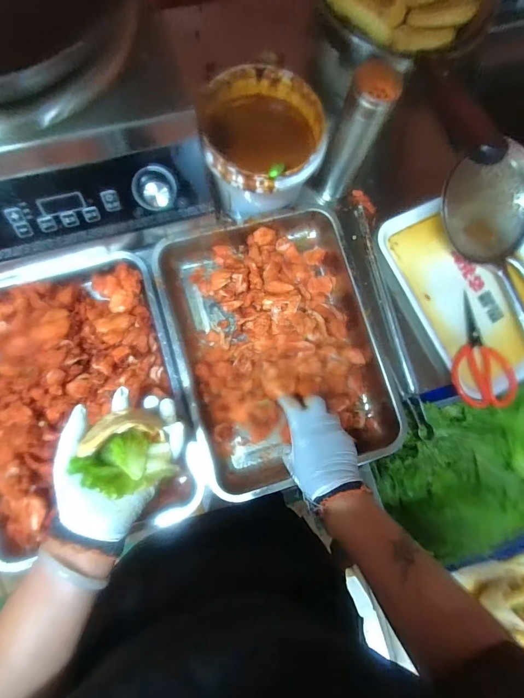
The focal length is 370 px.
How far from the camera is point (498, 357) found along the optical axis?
61.5 centimetres

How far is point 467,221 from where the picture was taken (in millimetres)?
662

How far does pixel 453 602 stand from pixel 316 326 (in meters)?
0.366

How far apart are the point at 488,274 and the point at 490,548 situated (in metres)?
0.454

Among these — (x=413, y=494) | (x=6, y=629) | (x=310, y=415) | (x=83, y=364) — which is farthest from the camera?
(x=413, y=494)

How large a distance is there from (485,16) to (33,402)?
0.914 meters

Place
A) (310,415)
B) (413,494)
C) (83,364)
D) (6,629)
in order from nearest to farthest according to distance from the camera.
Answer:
1. (6,629)
2. (310,415)
3. (83,364)
4. (413,494)

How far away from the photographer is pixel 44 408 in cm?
51.3

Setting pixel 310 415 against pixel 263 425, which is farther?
pixel 263 425

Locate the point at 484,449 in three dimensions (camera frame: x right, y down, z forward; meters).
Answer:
(0.380, 0.171, 0.629)

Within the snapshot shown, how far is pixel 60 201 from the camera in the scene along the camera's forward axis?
0.483 meters

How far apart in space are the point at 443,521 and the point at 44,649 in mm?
577

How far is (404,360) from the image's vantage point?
0.603 metres

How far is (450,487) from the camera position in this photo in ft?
2.075

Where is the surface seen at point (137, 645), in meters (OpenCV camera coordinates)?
(-0.098, 0.233, 0.289)

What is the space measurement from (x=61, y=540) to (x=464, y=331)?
2.124 ft

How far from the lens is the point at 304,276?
593 mm

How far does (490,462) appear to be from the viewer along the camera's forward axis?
0.619 metres

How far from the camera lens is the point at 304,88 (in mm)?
544

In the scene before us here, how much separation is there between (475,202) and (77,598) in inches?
31.48

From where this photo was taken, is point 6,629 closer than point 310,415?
Yes

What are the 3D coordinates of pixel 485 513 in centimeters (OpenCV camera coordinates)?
(36.3, 26.7, 59.8)

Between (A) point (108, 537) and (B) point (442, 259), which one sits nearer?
(A) point (108, 537)
